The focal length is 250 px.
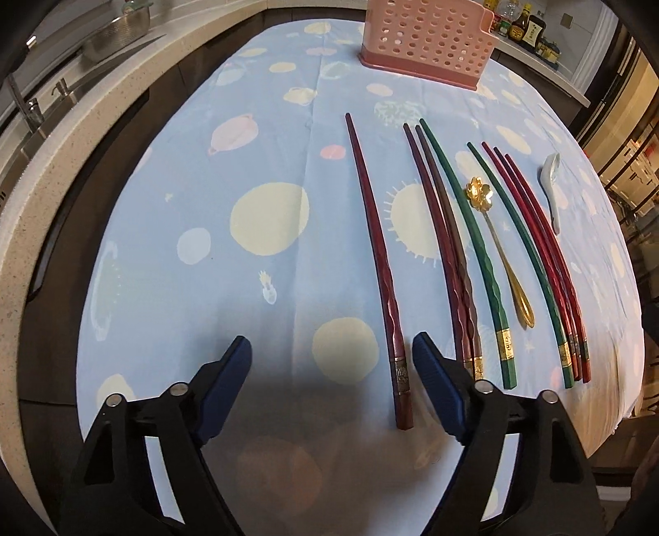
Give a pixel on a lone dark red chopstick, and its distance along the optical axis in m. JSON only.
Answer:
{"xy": [377, 256], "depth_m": 0.146}

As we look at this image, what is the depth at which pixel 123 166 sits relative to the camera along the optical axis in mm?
222

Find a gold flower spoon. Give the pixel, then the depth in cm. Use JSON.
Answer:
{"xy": [498, 248], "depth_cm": 15.6}

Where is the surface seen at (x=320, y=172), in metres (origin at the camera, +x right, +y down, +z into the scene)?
(-0.007, -0.066, 0.169)

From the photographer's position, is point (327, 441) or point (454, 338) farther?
point (454, 338)

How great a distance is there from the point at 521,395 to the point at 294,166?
22.3 centimetres

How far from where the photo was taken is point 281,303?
13.2 cm

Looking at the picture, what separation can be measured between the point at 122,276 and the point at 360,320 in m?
0.160

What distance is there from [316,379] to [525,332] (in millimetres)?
142

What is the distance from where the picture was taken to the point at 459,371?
3.15 inches

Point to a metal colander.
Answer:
(115,35)

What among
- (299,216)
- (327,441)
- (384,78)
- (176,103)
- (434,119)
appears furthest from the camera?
(176,103)

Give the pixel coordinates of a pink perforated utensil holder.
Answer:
[428, 41]

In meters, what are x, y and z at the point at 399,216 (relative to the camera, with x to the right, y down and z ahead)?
(0.045, -0.033, 0.159)

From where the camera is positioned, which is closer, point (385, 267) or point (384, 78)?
point (385, 267)

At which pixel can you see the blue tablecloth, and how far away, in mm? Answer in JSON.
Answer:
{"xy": [246, 136], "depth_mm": 182}

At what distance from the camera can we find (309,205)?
0.158 m

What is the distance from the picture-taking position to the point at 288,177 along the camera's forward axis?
0.543 ft

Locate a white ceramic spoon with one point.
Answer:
(547, 188)

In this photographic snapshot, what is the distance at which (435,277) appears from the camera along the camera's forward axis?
0.473ft

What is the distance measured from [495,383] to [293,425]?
0.392ft

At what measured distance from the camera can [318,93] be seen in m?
0.213

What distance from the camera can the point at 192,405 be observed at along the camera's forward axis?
0.208 ft
